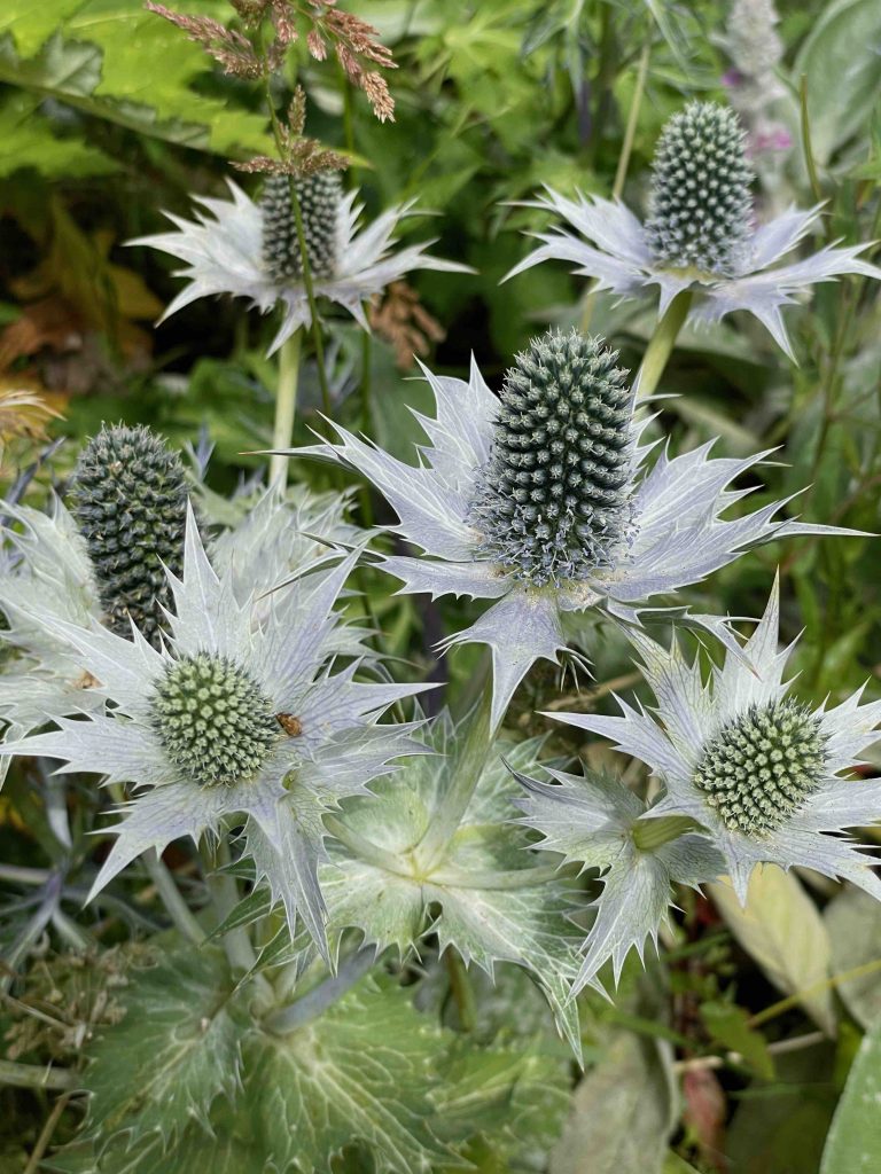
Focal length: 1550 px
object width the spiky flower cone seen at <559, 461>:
21mm
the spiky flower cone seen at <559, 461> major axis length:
40mm
